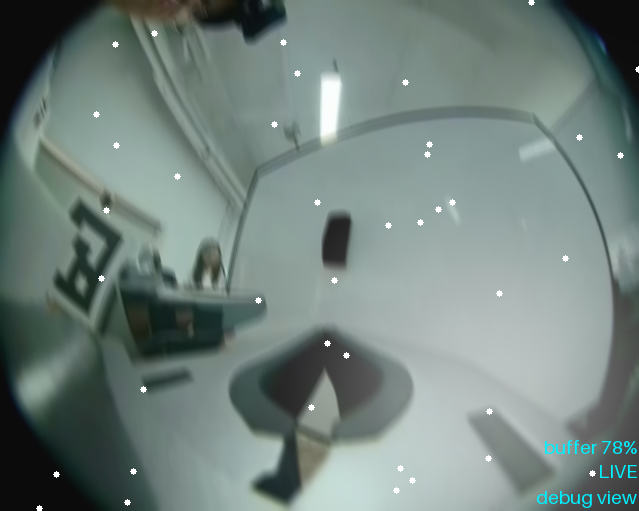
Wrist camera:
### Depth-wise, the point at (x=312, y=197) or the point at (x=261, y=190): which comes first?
point at (x=312, y=197)

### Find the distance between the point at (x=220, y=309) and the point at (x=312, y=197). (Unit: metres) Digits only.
0.369

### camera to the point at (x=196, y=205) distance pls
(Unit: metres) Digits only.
1.820

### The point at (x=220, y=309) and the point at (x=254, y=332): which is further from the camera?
point at (x=254, y=332)

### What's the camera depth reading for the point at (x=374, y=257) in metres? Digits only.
0.279

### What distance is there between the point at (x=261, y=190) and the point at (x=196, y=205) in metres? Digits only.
2.129

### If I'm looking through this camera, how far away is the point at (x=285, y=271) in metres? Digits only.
0.369

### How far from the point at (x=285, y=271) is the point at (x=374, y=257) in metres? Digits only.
0.212

